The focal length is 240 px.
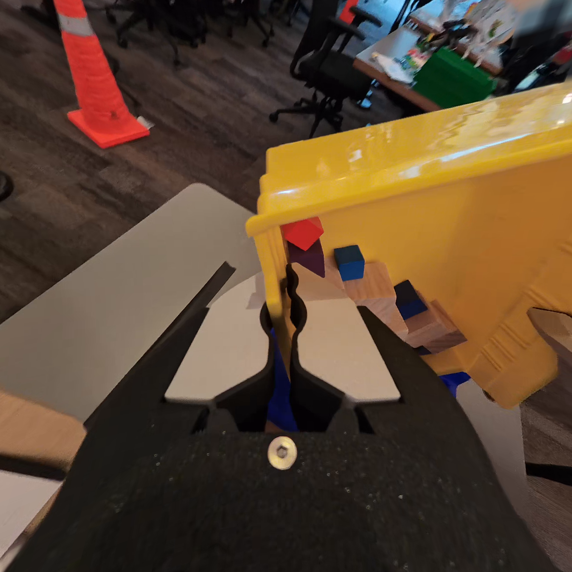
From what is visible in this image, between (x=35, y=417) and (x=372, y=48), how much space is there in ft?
5.70

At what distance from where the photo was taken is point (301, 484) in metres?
0.04

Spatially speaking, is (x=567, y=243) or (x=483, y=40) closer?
(x=567, y=243)

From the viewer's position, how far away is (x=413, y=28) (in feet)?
5.54

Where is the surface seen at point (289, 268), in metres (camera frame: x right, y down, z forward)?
(0.002, -0.009, 0.120)

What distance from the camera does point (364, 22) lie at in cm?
393.5

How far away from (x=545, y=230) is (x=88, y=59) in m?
1.75

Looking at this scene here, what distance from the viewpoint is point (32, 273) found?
93.8cm

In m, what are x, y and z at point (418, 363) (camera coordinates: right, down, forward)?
(0.040, 0.023, 0.072)

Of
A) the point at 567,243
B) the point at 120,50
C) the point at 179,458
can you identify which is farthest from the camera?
the point at 120,50

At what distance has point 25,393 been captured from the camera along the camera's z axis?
0.27 metres

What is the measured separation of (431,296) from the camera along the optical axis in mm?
241

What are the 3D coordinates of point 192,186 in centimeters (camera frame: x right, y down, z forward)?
(-18.6, -19.7, 47.8)

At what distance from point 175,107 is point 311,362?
2183mm

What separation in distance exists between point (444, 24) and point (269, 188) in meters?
2.28

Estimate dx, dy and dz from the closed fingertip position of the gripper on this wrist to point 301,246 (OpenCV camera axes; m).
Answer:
(0.013, -0.019, 0.029)

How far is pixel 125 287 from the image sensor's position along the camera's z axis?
0.35m

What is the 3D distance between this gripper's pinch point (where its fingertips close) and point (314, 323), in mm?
62

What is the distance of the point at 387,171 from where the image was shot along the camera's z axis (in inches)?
3.26

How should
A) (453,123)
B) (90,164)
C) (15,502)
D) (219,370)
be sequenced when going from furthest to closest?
(90,164) > (15,502) > (453,123) > (219,370)

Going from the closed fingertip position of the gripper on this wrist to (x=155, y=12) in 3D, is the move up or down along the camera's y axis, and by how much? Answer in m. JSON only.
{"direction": "up", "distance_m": 2.106}

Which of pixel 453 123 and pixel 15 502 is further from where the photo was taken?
pixel 15 502

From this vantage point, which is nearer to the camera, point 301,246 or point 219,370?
point 219,370

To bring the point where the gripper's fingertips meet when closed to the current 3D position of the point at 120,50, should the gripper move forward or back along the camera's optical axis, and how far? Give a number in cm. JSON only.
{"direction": "forward", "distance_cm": 165.9}

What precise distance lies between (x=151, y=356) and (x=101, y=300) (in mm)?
336

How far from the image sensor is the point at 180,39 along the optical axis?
2140mm

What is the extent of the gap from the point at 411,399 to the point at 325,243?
146mm
